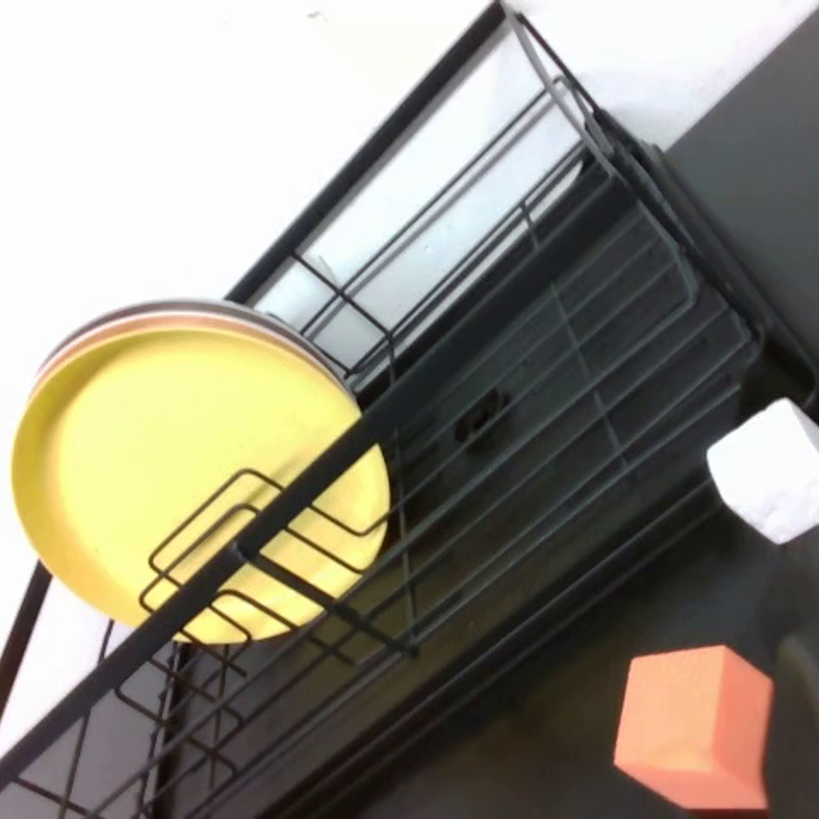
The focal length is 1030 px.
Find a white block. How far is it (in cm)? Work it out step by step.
Pixel: (784, 476)
Opposite edges: (747, 422), (815, 524)
Span in pixels = √((815 - 747)² + (524 - 422)²) = 123 px
Actual span ≈ 4.3 cm
Distance from the camera = focal length · actual span / span in pixels = 1030 · 4.3 / 123 = 36.0 cm
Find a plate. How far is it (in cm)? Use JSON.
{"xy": [169, 405], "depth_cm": 52.9}
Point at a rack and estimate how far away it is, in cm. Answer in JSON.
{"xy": [548, 388], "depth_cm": 53.1}
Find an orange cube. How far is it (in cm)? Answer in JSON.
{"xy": [697, 707], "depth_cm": 31.9}
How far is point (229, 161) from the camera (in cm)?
62.3
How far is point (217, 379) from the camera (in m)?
0.523
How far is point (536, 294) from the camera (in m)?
0.373
